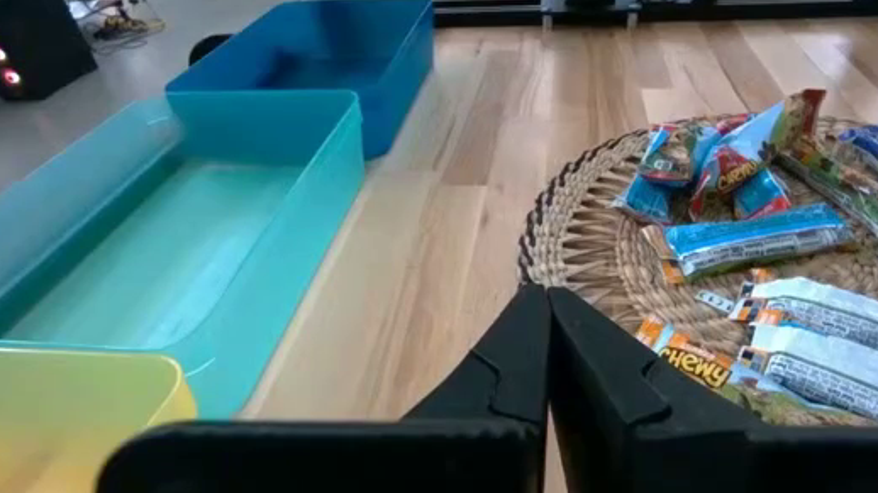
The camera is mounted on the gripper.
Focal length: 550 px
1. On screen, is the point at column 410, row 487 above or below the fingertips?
below
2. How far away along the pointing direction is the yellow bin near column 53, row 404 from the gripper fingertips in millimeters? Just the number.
103
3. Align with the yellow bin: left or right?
left
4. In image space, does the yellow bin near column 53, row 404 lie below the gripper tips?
yes
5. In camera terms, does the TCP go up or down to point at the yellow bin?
down
